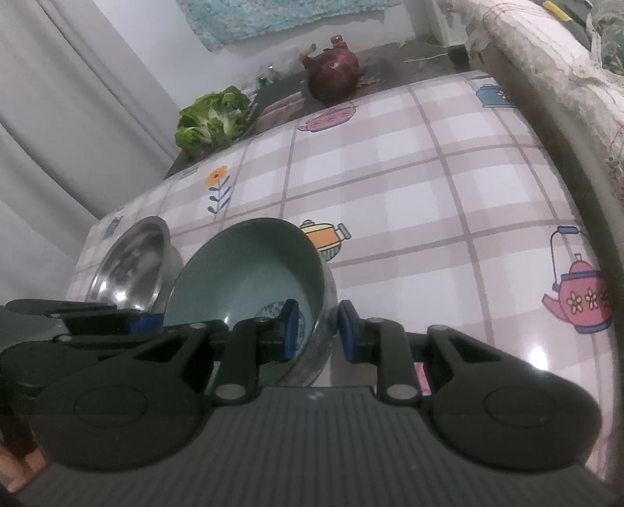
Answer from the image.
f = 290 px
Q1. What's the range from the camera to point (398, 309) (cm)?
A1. 16.8 cm

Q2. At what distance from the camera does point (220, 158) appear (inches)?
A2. 15.4 in

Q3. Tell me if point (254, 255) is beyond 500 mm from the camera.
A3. no

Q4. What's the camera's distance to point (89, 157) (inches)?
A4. 44.5 in

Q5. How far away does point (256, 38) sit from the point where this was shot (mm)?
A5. 1564 mm

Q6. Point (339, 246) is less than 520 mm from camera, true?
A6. yes

